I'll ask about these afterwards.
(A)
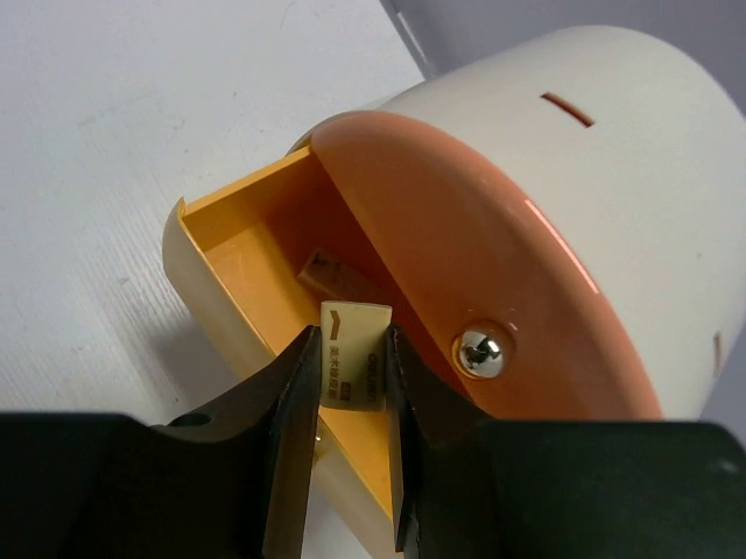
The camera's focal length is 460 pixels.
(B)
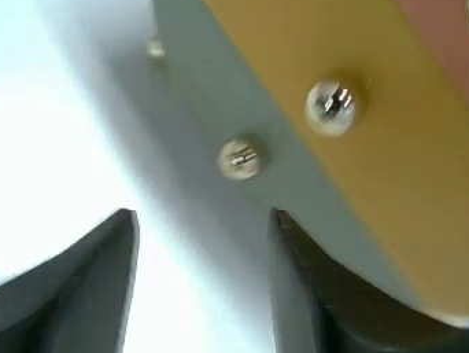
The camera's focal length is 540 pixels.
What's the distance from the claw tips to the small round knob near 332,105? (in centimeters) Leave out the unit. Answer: 7.6
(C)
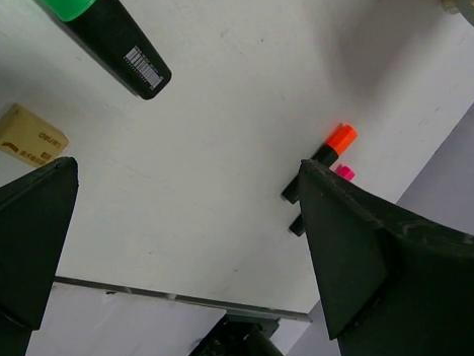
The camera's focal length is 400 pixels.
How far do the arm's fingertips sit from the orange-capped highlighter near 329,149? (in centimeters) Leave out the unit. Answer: 31.5
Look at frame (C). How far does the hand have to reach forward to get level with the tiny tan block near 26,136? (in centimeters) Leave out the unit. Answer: 3.8
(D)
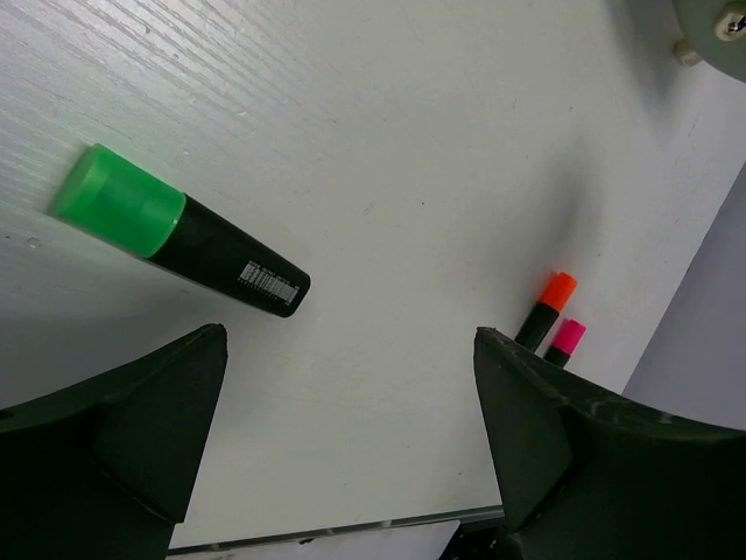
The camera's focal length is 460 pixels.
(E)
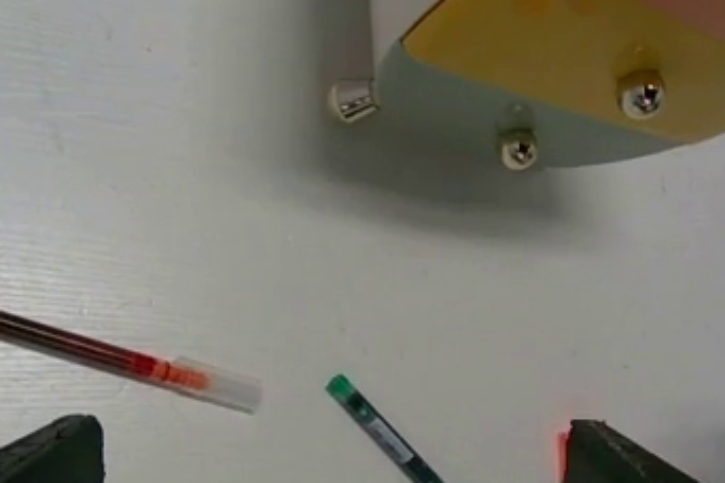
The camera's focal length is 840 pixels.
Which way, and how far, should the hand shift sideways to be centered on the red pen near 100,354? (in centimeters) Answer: left by 10.5
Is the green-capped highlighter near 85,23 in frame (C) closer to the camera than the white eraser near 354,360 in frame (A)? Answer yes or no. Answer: No.
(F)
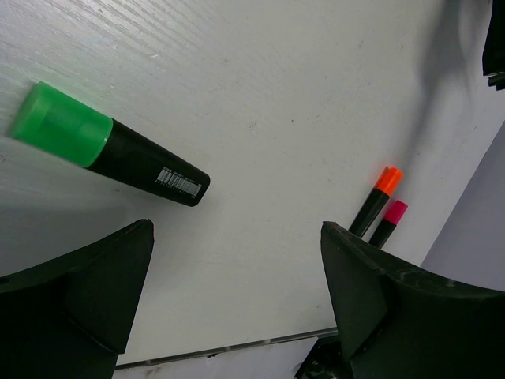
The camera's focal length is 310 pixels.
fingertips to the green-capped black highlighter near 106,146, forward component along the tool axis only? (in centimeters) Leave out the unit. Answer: 2.7
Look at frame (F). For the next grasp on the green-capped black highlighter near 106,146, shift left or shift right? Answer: left
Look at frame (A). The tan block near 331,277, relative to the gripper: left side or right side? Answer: left
